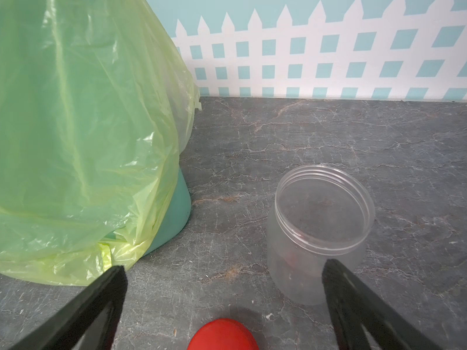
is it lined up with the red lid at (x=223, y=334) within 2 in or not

nope

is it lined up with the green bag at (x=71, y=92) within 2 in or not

nope

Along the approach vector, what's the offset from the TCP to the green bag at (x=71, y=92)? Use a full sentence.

The remaining forward travel before the fingers are even with the green bag at (x=71, y=92) is 54 mm.

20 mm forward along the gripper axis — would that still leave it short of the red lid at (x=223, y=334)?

yep

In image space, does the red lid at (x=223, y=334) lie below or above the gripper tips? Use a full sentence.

The red lid at (x=223, y=334) appears below the gripper tips in the photo.

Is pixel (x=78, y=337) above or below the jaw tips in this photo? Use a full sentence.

Pixel (x=78, y=337) appears below the jaw tips in the photo.

